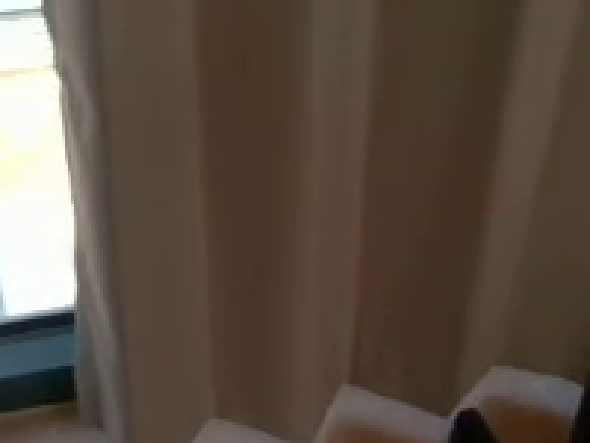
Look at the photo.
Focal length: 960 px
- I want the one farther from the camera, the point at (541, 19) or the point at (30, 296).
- The point at (30, 296).
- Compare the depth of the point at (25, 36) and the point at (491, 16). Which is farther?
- The point at (25, 36).
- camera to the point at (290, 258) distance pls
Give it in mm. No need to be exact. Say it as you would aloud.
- Nine hundred seventy millimetres.
